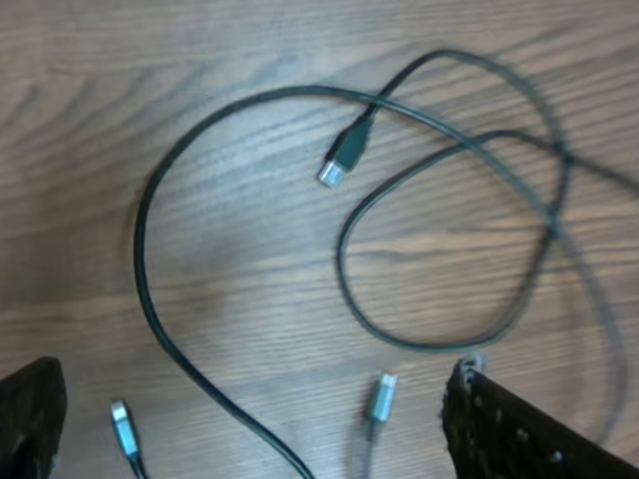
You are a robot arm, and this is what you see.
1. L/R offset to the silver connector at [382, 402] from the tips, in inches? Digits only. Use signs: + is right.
3.0
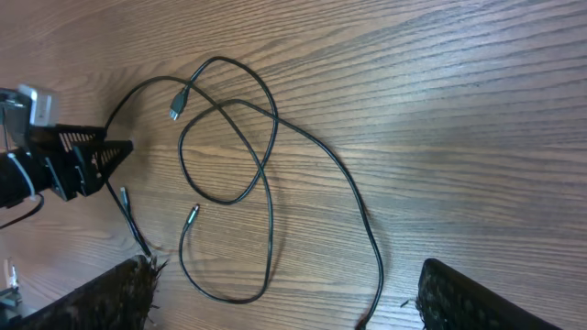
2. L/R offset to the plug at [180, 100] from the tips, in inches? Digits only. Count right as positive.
-6.0
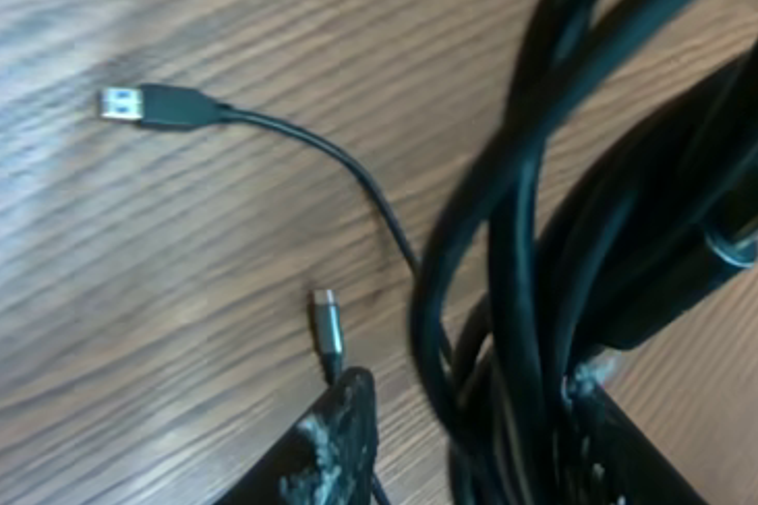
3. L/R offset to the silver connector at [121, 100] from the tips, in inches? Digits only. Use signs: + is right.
-5.3
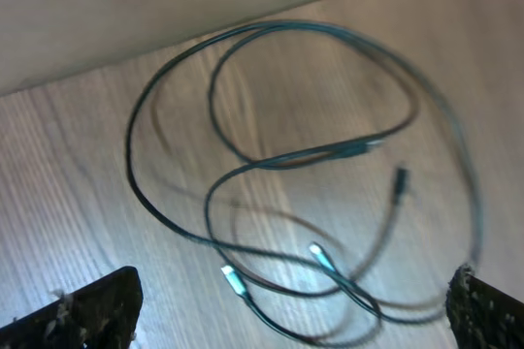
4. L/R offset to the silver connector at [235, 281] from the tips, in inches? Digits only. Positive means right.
-2.3
